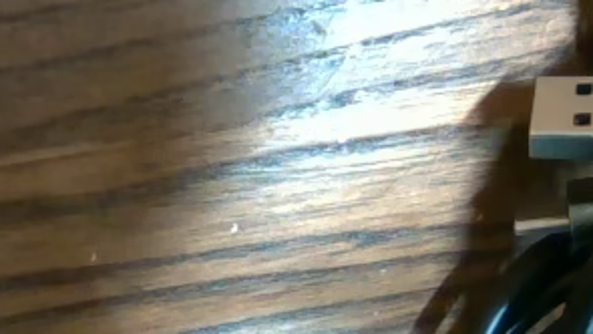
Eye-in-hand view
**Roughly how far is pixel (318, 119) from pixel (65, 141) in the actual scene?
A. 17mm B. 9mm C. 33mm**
C. 33mm

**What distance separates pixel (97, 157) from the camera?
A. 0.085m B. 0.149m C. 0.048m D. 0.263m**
A. 0.085m

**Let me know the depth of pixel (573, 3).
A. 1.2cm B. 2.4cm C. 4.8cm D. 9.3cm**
D. 9.3cm

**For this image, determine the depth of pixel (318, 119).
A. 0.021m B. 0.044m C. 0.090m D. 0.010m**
C. 0.090m

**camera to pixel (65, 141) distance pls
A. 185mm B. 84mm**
B. 84mm

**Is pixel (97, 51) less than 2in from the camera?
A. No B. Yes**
A. No

